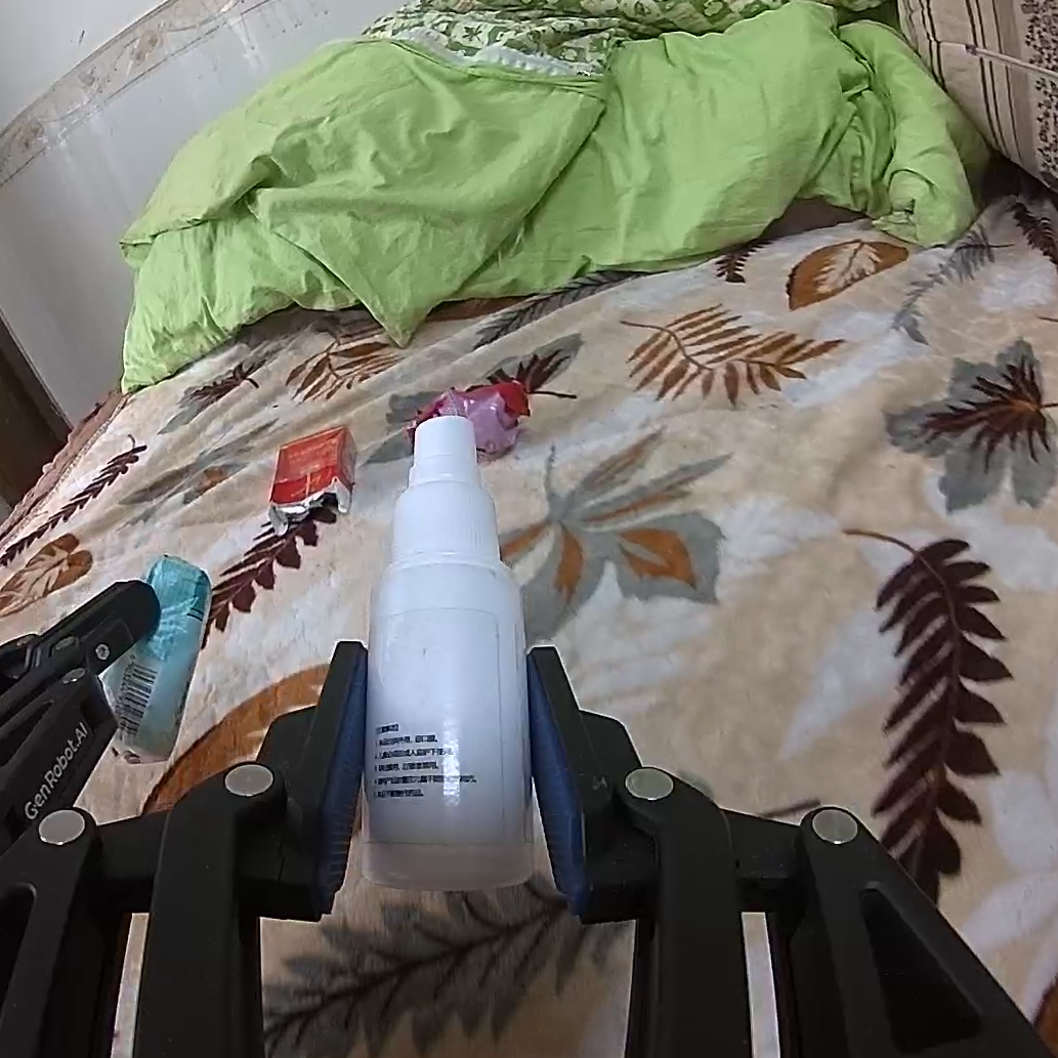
Can you see the white spray bottle?
Yes
Point to any pack, then give the depth in inches.
[311, 473], 16.9 inches
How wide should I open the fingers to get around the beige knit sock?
There isn't a beige knit sock in this view.
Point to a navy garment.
I don't see a navy garment.
